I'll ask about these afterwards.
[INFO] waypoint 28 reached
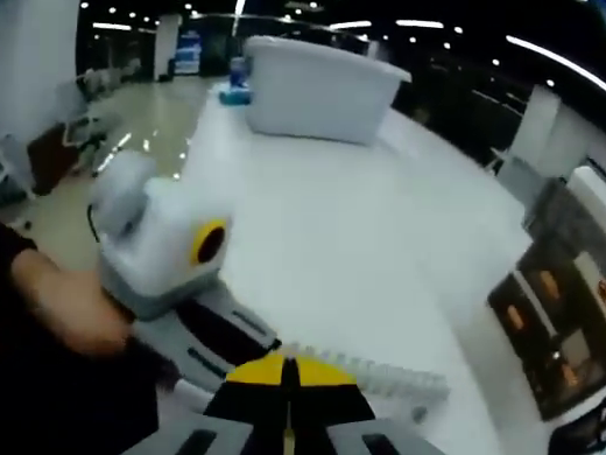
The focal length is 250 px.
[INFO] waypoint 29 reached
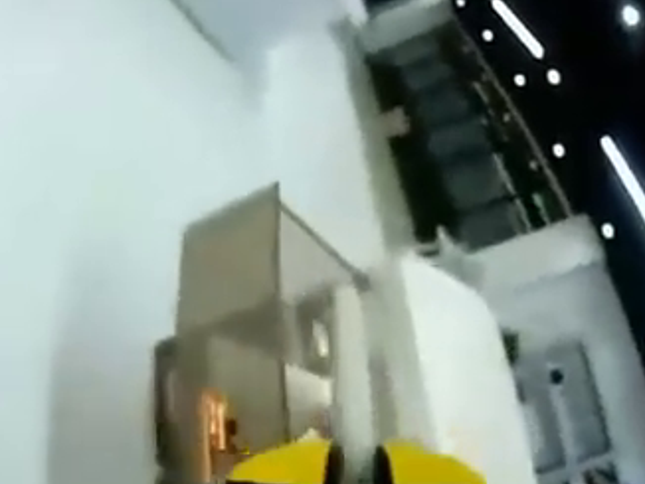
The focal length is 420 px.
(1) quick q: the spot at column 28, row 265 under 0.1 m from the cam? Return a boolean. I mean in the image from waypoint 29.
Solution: false
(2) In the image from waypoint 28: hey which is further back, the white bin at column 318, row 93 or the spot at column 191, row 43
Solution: the spot at column 191, row 43
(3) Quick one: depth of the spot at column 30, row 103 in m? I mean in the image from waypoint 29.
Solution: 0.280 m
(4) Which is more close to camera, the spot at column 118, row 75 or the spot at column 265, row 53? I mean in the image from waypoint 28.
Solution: the spot at column 265, row 53
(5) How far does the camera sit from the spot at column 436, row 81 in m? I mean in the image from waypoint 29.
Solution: 5.622 m
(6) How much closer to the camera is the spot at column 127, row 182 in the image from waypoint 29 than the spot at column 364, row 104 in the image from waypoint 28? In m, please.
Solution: 0.187 m
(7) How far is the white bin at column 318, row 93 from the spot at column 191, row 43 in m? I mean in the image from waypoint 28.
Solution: 6.536 m
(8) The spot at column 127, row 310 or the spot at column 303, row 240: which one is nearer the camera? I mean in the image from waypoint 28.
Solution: the spot at column 127, row 310
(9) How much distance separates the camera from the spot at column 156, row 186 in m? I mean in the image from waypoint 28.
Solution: 0.108 m
